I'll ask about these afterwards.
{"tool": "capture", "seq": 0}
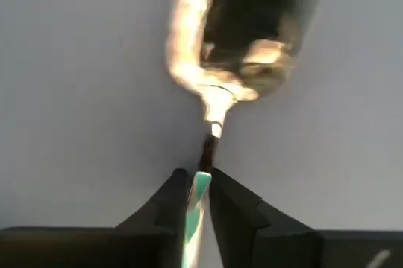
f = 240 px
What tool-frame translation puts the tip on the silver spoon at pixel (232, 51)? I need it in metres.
right by 0.008 / up by 0.055 / back by 0.017
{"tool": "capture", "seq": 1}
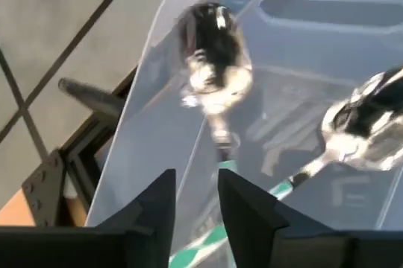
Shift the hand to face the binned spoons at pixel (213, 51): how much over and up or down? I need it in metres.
right by 0.012 / up by 0.054
